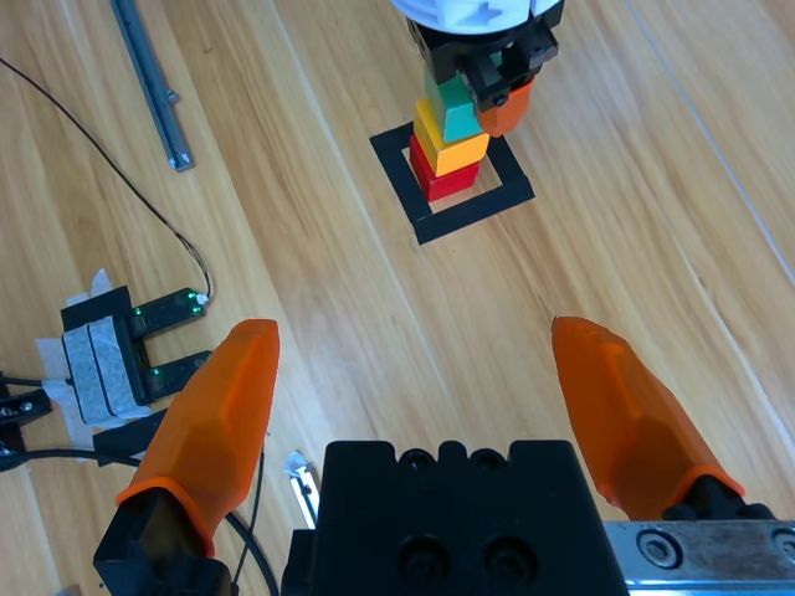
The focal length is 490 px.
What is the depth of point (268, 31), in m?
0.425
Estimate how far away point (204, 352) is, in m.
0.369
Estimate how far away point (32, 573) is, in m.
0.354
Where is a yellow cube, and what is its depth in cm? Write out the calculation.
Position in the image: (449, 158)
Edge pixels: (413, 126), (474, 162)
Apparent size = √((474 − 413)² + (162 − 126)²) = 71 px
Physical size ≈ 5.0 cm
Distance from the camera = focal length × physical size ÷ apparent size = 490 × 5.0 ÷ 71 = 34.5 cm
